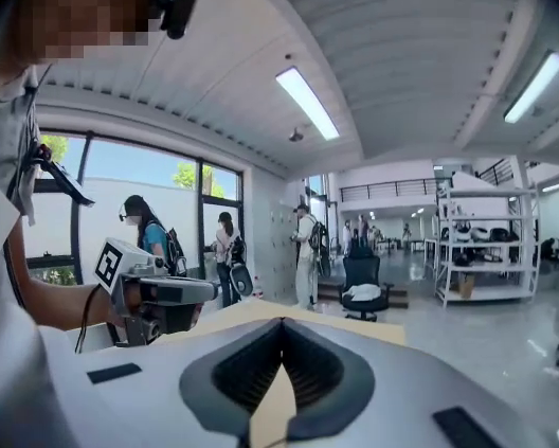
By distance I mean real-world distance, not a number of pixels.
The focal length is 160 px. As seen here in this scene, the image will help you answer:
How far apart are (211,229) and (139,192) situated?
1228 mm

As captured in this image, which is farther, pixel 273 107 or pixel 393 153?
pixel 393 153

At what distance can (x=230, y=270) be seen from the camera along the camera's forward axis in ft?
6.834

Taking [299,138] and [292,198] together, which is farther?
[292,198]

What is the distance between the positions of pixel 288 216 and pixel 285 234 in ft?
1.197

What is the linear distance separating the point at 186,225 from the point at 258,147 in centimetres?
183.6

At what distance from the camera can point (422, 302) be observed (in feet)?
6.398

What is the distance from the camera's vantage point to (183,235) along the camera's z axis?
2.255 meters

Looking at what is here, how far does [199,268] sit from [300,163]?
9.674 feet

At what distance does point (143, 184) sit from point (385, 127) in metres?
3.607

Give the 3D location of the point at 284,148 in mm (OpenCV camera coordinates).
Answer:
(85, -1419, 2912)

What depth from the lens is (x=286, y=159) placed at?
10.937ft

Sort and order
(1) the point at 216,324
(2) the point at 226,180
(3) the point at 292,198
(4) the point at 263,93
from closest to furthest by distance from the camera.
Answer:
1. (1) the point at 216,324
2. (4) the point at 263,93
3. (2) the point at 226,180
4. (3) the point at 292,198

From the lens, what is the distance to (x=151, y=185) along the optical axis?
1909 millimetres

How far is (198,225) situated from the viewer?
7.898 ft

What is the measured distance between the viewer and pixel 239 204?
10.160 ft

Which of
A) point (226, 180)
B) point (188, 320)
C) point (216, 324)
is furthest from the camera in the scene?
point (226, 180)

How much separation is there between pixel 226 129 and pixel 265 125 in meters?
0.599

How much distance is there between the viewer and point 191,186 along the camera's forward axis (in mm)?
2383

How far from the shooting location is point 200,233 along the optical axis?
2.411 m

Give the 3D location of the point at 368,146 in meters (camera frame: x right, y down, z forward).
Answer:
(1.639, -1.466, 2.634)

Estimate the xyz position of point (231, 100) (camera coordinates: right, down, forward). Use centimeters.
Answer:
(-57.8, -150.2, 167.1)
